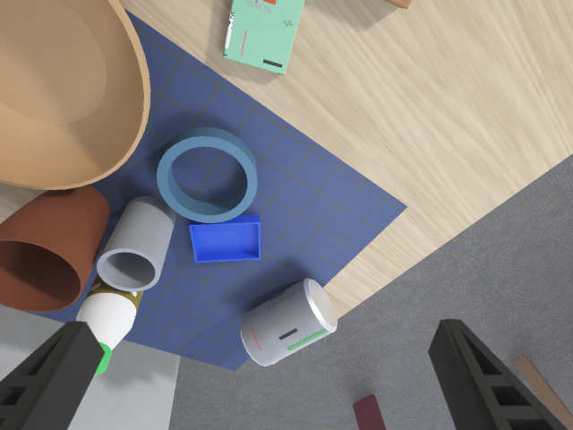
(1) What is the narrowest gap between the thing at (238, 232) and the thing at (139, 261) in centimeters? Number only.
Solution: 1.6
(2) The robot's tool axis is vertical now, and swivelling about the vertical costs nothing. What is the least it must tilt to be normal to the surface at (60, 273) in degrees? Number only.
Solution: 85
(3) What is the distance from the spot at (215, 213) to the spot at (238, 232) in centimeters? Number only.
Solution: 5.0
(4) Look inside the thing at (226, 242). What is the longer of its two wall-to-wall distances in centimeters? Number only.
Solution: 7.2
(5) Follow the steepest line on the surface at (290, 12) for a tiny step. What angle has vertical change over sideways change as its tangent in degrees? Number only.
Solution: 0
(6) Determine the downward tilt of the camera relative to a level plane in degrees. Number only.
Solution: 55
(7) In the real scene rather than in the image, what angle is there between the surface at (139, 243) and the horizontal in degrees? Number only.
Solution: 90
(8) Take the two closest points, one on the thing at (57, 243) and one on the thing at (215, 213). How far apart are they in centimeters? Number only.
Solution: 6.1
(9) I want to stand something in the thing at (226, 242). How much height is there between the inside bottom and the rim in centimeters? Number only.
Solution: 1.3
